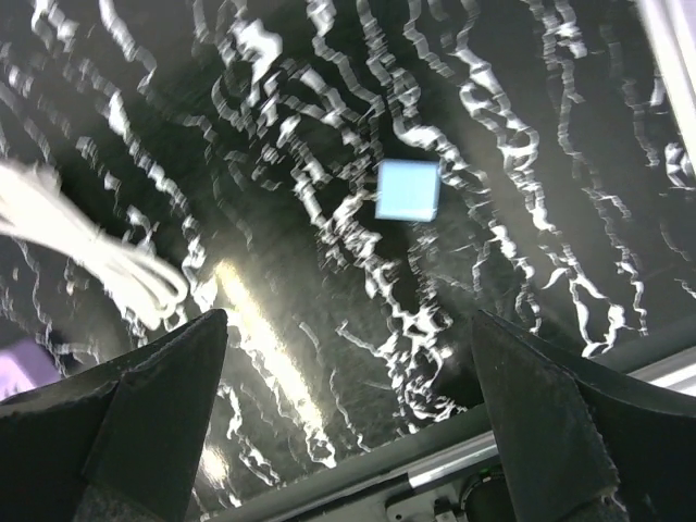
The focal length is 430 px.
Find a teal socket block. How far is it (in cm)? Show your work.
Position in the image: (407, 184)
Endpoints: (378, 188), (439, 192)
Size in pixels = √((439 - 378)² + (192 - 188)²) = 61 px
Real size ≈ 4.5 cm
Depth = focal length × real size / size in pixels = 430 × 4.5 / 61 = 31.7 cm
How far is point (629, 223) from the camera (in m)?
0.337
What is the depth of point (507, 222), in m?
0.341
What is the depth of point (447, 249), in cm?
34.8
